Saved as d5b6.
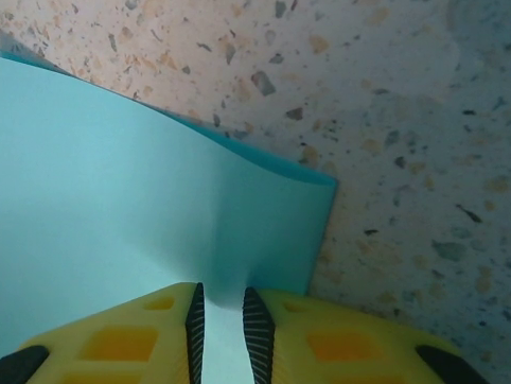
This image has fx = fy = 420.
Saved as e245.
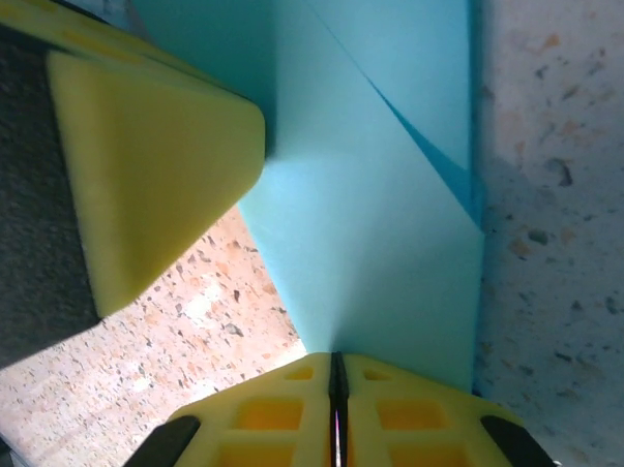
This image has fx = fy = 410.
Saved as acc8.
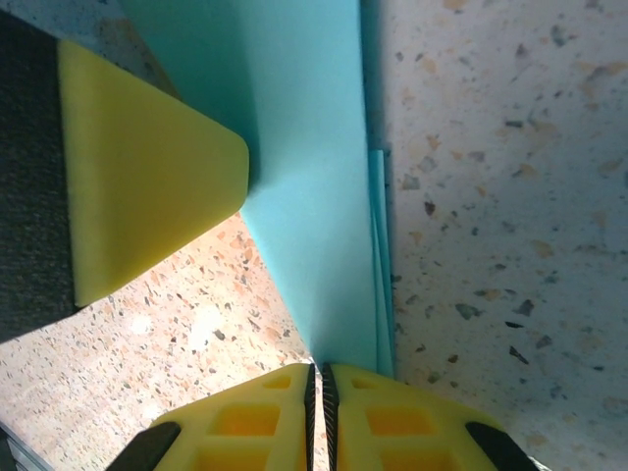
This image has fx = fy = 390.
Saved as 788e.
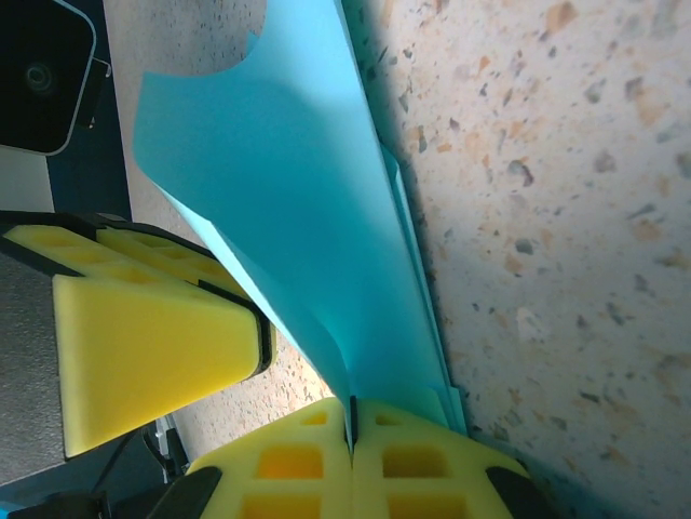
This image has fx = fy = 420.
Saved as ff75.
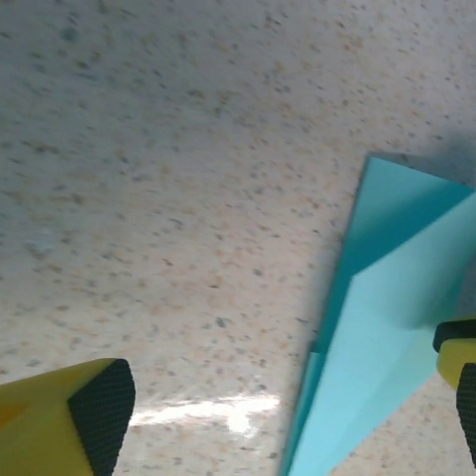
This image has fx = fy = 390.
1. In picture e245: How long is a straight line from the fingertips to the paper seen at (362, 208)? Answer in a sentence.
Measured at the fingertips, my distance to the paper seen at (362, 208) is 4.3 cm.
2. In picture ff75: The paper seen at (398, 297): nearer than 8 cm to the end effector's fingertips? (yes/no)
no
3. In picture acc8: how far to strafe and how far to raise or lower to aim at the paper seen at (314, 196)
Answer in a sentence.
For a straight-on approach to the paper seen at (314, 196), shift the end effector 0.2 cm left and 4.6 cm up.
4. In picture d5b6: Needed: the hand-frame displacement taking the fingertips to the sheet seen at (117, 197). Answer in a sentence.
The TCP reaches the sheet seen at (117, 197) after a tool-frame translation of 2.8 cm left, 1.5 cm up and 1.9 cm forward.
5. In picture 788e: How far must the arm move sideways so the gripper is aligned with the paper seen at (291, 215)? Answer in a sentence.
The left/right gap between the gripper fingers and the paper seen at (291, 215) measures 1.5 cm left.
